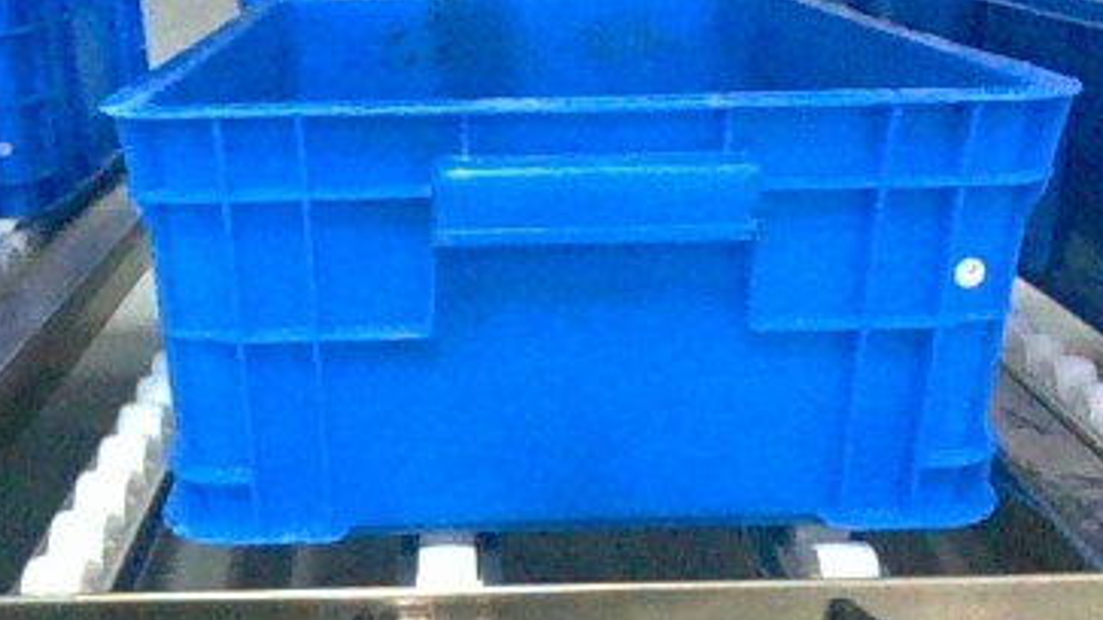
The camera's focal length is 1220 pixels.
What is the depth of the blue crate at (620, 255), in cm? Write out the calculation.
Real size ≈ 29.0 cm
Edges: (160, 267), (1020, 246)
Apparent size = √((1020 - 160)² + (267 - 246)²) = 860 px
Distance from the camera = focal length × real size / apparent size = 1220 × 29.0 / 860 = 41.1 cm
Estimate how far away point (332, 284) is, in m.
0.41
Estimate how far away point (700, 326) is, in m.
0.42
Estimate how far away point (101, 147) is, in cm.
103.9
